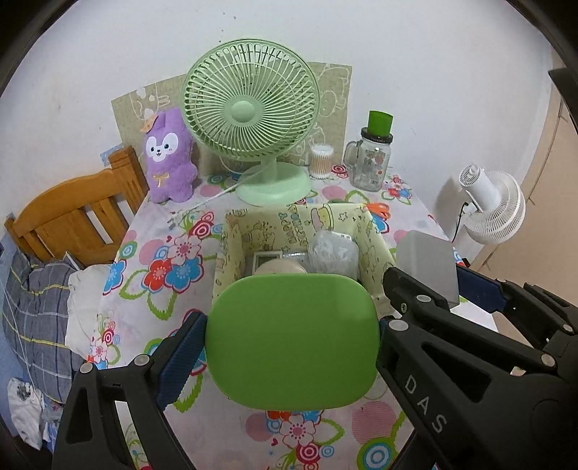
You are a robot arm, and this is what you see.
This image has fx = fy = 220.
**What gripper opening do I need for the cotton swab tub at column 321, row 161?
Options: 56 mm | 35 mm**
56 mm

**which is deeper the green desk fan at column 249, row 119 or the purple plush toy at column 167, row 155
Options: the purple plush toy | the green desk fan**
the purple plush toy

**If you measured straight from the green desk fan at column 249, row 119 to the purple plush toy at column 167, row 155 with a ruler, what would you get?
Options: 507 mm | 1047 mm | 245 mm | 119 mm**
245 mm

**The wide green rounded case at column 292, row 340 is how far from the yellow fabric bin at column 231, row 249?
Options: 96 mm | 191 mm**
191 mm

